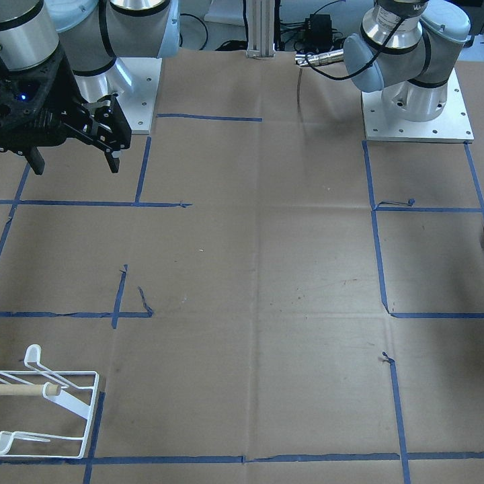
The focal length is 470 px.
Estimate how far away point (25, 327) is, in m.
0.825
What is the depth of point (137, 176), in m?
0.994
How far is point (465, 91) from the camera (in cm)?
116.4
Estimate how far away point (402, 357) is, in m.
0.829
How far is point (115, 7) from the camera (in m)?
0.886
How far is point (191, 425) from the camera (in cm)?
75.2
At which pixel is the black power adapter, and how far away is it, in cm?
(321, 31), 226.9 cm
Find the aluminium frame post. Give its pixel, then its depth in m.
(261, 13), 1.091 m
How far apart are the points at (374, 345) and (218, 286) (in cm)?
30.6
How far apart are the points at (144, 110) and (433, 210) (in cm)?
68.6
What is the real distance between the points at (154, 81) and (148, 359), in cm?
67.9
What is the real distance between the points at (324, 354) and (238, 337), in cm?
15.5
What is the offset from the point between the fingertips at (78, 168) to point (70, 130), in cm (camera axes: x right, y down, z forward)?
2.7, -2.9, -7.8
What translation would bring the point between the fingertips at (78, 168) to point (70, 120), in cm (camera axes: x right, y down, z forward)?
2.6, -3.9, -7.9
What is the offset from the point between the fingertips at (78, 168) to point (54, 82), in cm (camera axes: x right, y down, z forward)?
3.9, -6.1, -13.7
